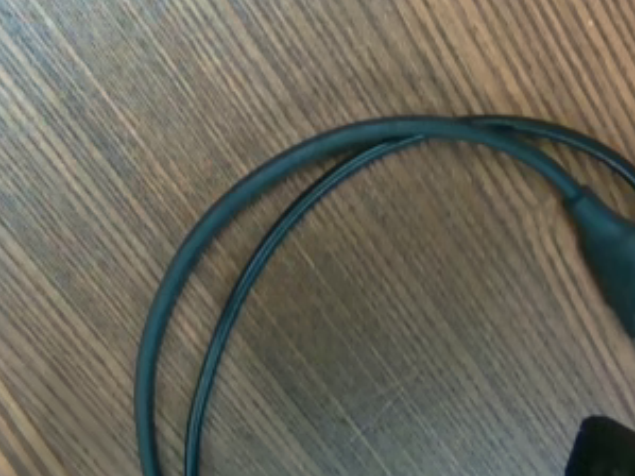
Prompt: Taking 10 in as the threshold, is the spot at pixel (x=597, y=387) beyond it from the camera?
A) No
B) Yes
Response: A

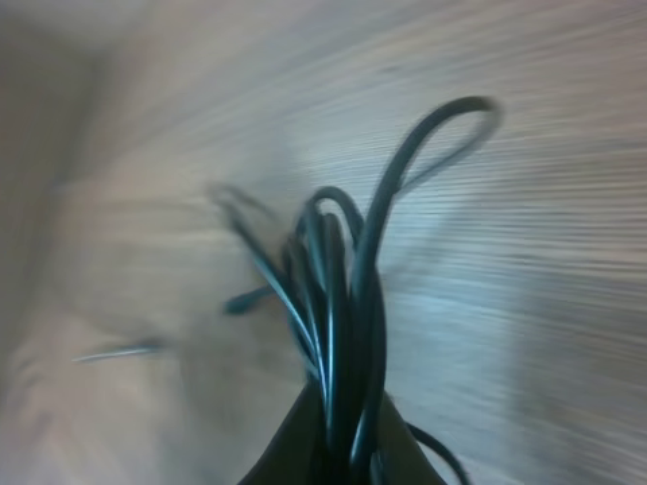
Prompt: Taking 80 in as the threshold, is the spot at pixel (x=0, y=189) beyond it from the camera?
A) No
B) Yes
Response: A

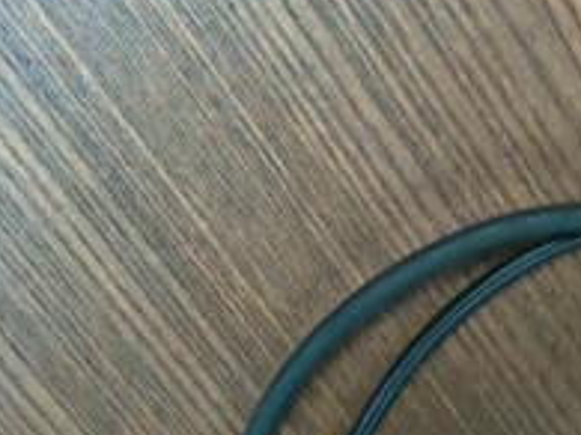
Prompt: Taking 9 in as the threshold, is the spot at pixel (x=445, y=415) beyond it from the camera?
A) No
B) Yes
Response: A

